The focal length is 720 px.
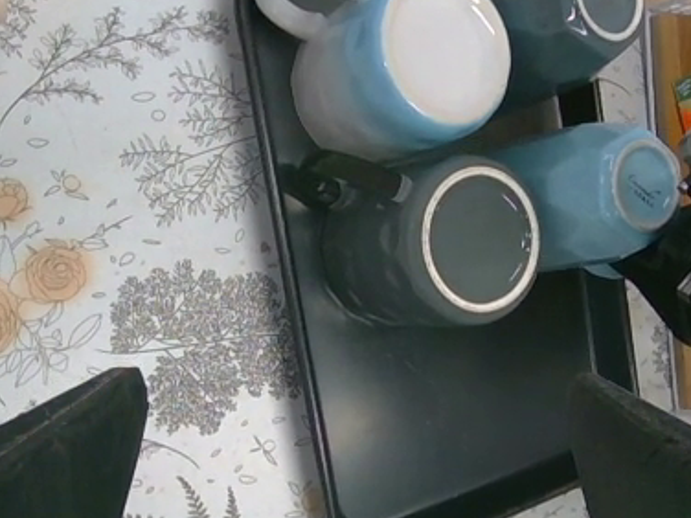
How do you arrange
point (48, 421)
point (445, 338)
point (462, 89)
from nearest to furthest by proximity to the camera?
point (48, 421) → point (462, 89) → point (445, 338)

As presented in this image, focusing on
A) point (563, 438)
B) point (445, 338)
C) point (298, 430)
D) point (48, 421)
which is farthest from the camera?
point (563, 438)

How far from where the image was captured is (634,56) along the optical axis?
523mm

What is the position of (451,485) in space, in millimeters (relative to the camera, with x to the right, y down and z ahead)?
(66, 141, 438)

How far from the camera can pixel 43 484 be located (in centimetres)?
10.3

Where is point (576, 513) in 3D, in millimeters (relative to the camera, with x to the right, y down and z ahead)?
(160, 176, 486)

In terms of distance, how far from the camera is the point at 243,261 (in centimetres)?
38.6

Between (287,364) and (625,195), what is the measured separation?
7.77 inches

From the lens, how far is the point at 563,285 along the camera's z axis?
1.593 feet

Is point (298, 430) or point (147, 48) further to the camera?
point (298, 430)

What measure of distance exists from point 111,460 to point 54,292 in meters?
0.233

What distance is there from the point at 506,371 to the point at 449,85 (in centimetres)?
20.4

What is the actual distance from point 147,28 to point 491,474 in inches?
12.95

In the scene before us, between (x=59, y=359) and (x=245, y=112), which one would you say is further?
(x=245, y=112)

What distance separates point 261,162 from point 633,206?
189 millimetres

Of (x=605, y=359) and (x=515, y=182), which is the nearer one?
(x=515, y=182)

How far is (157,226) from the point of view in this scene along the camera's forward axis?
0.366 meters

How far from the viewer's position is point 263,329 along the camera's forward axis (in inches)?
15.31

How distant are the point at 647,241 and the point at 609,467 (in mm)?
279

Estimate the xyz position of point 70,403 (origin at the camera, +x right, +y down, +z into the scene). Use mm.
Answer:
(-45, 24, 119)

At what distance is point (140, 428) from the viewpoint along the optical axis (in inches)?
5.82

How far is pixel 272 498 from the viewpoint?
387mm

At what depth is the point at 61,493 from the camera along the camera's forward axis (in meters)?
0.109
